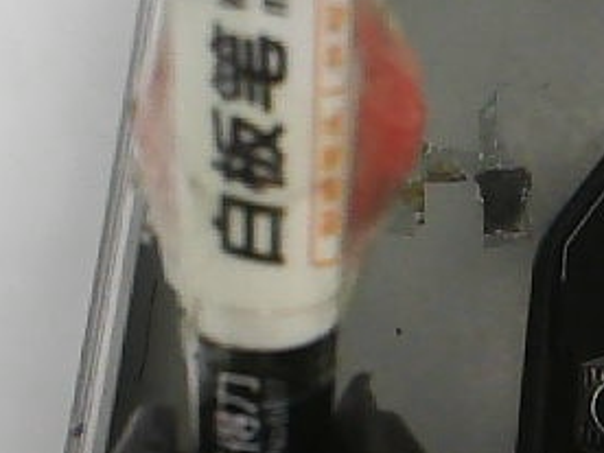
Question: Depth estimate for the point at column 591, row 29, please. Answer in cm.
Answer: 115.9

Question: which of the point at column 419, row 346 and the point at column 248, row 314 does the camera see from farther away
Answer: point at column 419, row 346

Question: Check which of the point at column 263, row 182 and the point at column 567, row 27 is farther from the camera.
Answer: point at column 567, row 27

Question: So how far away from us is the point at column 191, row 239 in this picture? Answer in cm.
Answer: 9.6

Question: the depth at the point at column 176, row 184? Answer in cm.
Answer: 9.6

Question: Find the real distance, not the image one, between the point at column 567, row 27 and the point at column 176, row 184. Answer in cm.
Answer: 112.7

